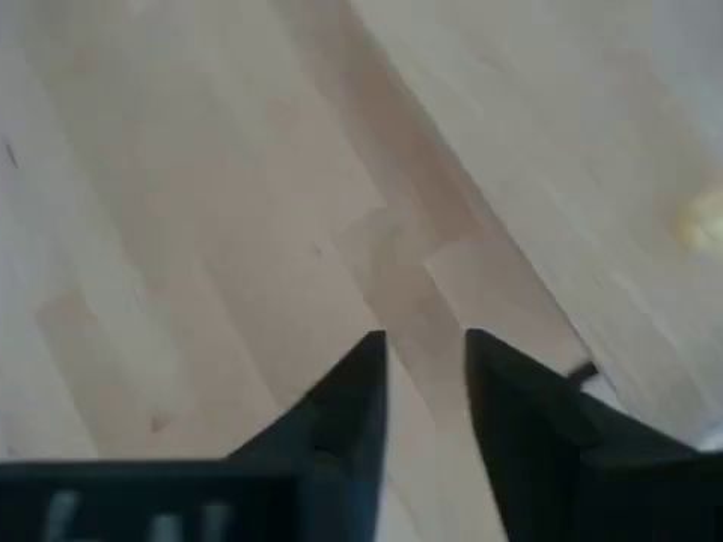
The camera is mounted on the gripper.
camera-to-point at (640, 441) distance: 58 millimetres
distance from camera to the point at (255, 205): 362 millimetres
depth reading for the point at (189, 380): 364 millimetres
closer to camera (the point at (565, 264) vs the point at (539, 414)): The point at (539, 414)
the point at (547, 419) depth value: 68 millimetres
